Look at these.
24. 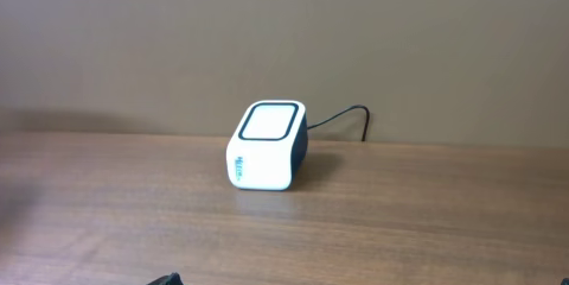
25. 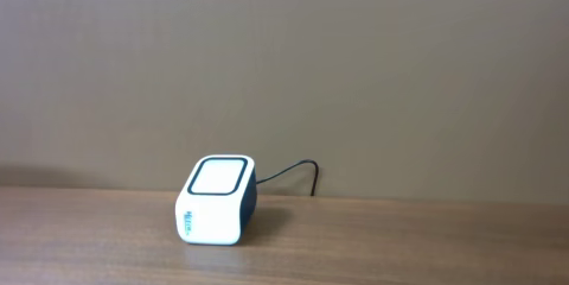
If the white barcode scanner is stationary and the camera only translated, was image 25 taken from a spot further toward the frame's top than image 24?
yes
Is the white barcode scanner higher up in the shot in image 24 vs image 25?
yes
